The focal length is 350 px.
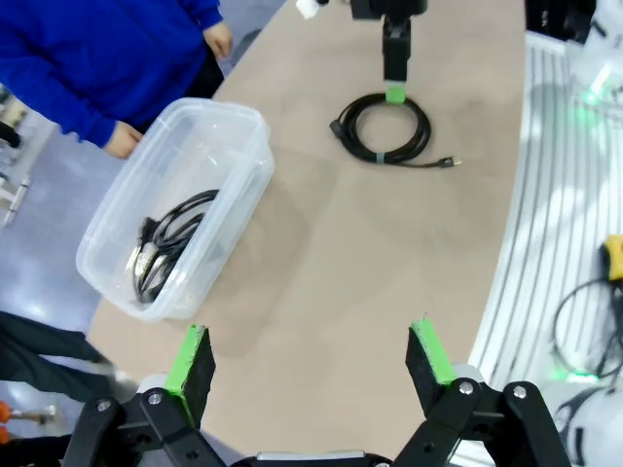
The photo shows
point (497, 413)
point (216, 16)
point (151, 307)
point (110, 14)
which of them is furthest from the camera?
point (216, 16)

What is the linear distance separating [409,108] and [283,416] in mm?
522

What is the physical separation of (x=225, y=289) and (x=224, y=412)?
7.23 inches

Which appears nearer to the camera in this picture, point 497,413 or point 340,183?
point 497,413

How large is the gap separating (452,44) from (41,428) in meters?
2.620

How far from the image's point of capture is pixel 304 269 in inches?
19.75

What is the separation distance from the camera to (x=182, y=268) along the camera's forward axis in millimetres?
423

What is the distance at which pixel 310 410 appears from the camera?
427 mm

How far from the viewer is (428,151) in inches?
20.52

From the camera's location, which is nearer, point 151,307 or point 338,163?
point 151,307

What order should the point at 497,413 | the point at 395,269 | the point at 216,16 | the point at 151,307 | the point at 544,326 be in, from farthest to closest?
1. the point at 216,16
2. the point at 544,326
3. the point at 395,269
4. the point at 151,307
5. the point at 497,413

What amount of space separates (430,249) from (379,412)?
0.751 feet

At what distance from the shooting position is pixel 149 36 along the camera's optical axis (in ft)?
2.159

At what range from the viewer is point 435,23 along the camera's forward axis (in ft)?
2.049

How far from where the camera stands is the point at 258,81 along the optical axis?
67.4 cm

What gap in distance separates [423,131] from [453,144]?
0.051 metres

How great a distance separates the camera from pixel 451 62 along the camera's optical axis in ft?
1.890

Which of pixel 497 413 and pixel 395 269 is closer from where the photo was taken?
pixel 497 413

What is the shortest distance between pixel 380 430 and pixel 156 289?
36.8cm

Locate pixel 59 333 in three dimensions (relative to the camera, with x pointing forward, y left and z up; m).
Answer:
(1.280, 1.139, -0.425)

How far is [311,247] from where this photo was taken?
511 millimetres

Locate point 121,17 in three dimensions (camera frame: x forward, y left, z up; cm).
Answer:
(57.7, 41.0, 48.4)

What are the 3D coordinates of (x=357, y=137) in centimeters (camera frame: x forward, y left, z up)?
(55.2, -7.7, 16.6)
